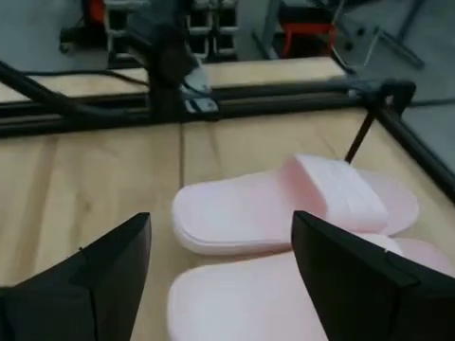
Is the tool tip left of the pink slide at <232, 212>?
yes

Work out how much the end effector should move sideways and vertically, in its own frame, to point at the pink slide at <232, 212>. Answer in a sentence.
It's 3.0 centimetres to the right and 8.6 centimetres down.

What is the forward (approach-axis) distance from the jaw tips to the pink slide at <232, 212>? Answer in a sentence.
That'd be 17.0 centimetres.

